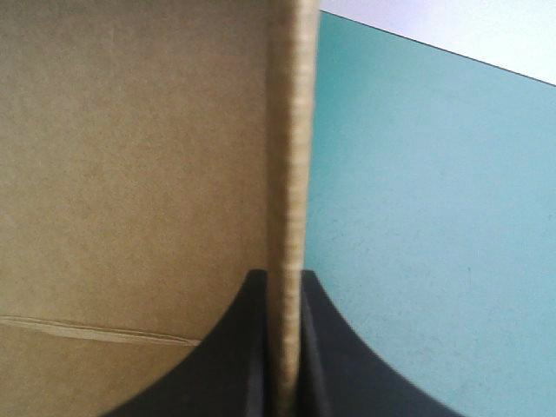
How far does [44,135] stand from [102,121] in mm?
23

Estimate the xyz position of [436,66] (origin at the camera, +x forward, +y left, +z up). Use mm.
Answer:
(457, -169, 129)

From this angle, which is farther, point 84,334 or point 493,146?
point 493,146

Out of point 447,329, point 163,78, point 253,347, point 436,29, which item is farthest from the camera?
point 436,29

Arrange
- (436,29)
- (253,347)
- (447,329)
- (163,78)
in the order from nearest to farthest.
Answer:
(253,347) < (163,78) < (447,329) < (436,29)

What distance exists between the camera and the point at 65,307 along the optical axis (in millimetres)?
172

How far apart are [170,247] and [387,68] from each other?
0.372 metres

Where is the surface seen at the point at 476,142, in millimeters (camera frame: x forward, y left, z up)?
(416, -192, 45)

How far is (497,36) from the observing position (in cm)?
46.4

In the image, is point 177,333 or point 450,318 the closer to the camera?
point 177,333

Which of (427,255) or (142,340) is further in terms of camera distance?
(427,255)

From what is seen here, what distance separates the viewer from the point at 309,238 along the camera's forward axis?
389mm

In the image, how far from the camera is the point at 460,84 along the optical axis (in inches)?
17.54

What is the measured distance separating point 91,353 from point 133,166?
0.260ft

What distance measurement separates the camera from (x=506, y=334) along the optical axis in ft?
1.131

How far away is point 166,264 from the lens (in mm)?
163

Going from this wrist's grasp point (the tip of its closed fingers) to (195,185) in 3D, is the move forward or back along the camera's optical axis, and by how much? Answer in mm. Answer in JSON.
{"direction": "forward", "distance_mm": 32}

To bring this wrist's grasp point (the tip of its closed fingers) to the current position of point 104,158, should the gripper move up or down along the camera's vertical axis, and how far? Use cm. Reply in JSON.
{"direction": "up", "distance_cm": 4.3}

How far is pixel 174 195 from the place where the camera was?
0.512 ft

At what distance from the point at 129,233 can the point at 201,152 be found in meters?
0.043

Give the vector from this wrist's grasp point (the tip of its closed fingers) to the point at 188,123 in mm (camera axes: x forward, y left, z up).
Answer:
(27, 32, 55)

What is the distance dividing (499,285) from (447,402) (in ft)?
0.341

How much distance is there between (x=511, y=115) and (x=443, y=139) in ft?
0.237

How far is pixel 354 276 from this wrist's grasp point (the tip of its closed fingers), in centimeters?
26.3

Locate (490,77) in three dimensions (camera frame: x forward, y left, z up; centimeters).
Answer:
(44.6, -22.0, 11.4)

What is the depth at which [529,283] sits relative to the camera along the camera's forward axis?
35.9 centimetres

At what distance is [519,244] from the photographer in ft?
1.222
